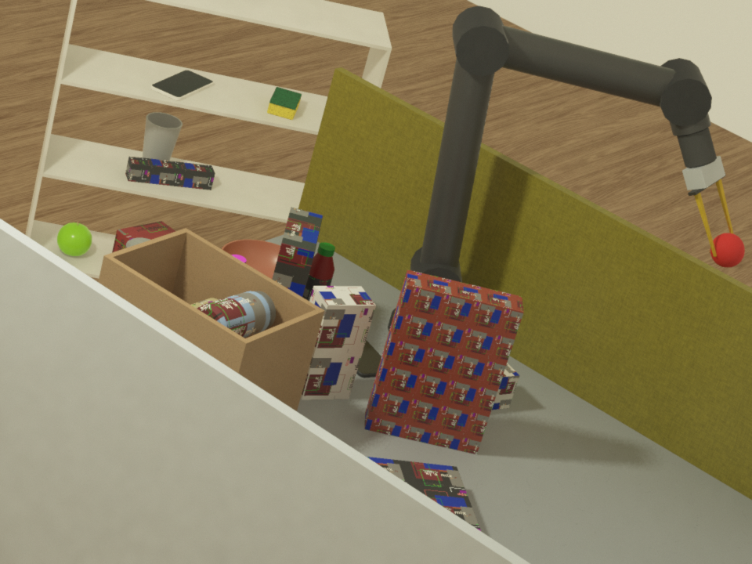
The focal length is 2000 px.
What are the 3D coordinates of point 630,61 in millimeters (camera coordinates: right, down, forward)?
(443, -383, 3476)

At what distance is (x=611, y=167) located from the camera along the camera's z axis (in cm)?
708.0

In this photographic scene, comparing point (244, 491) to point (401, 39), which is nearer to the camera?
point (244, 491)

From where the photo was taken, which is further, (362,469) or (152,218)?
(152,218)

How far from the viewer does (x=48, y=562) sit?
2905 millimetres

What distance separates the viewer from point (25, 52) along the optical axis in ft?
21.824

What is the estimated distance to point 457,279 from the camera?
356.0 cm

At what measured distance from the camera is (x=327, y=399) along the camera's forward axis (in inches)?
133.24

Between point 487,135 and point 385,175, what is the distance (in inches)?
130.65

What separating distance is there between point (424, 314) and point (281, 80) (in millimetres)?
3880

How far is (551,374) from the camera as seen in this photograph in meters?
3.643

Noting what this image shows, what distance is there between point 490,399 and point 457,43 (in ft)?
1.965

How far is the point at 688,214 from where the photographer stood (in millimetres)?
6879

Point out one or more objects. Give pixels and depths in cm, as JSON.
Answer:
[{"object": "jar", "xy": [243, 312], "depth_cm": 314.1}]

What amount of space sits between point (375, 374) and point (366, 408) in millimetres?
137

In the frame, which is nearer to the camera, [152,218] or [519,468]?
[519,468]

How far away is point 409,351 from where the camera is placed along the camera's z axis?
3261 mm

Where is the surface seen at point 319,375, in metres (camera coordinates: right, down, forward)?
(-0.095, 0.157, 3.350)
